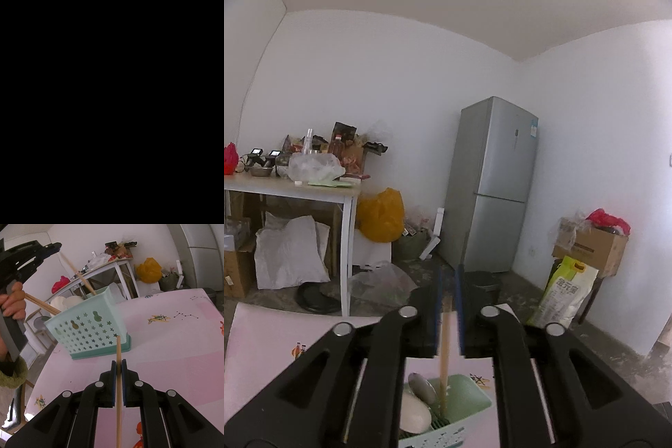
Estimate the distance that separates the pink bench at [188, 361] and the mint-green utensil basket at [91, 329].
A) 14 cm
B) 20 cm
B
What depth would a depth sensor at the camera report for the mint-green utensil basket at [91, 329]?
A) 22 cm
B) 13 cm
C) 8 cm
A
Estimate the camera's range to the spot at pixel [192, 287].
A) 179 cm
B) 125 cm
B
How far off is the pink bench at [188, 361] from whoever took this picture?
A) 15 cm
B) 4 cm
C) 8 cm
A
